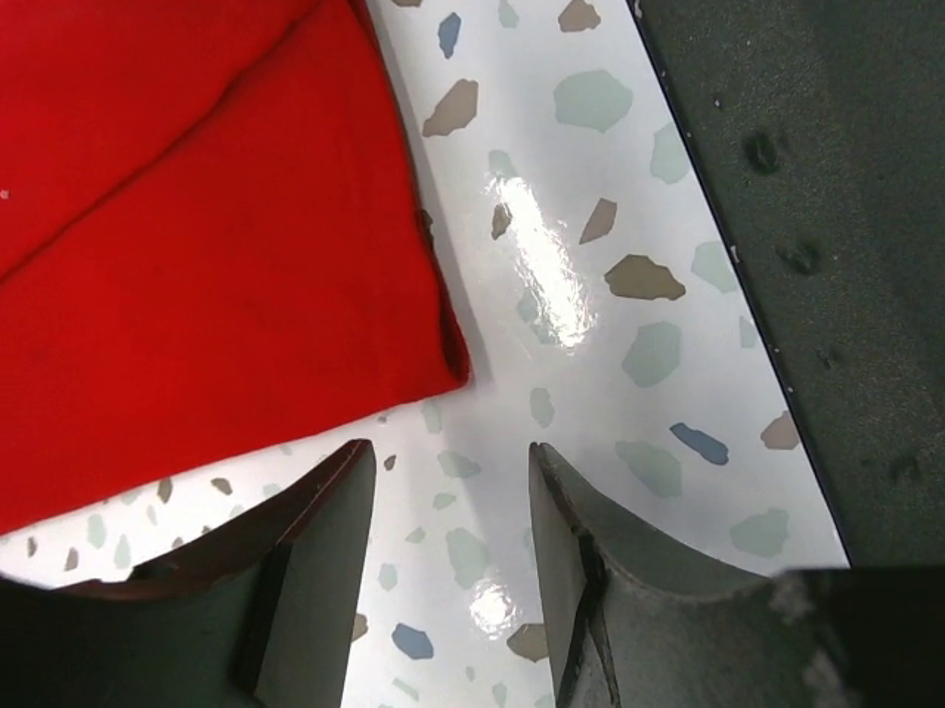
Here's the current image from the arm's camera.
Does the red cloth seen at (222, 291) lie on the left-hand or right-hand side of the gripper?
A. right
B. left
B
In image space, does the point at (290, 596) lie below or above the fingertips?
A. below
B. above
A
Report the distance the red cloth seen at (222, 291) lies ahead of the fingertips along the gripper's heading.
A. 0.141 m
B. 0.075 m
B
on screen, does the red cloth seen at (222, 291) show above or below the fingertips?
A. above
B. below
A
